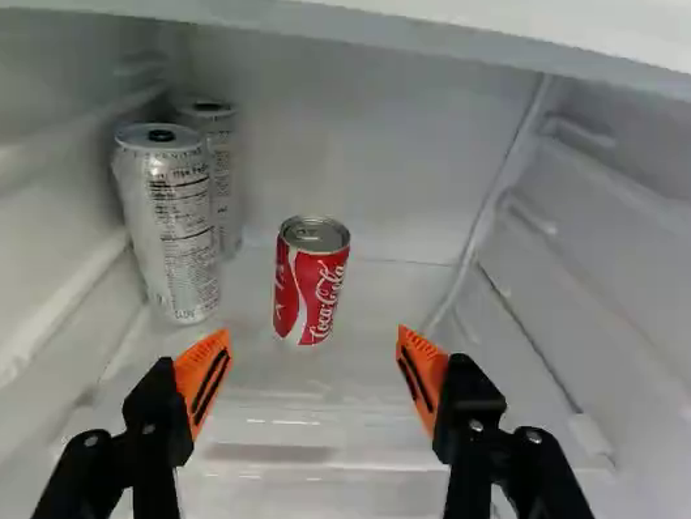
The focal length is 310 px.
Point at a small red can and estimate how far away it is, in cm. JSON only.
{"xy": [311, 247], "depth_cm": 22.2}
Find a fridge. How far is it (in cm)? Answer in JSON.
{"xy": [503, 119], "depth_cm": 32.3}
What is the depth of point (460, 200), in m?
0.38
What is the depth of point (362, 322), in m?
0.49
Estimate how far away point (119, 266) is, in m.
0.24
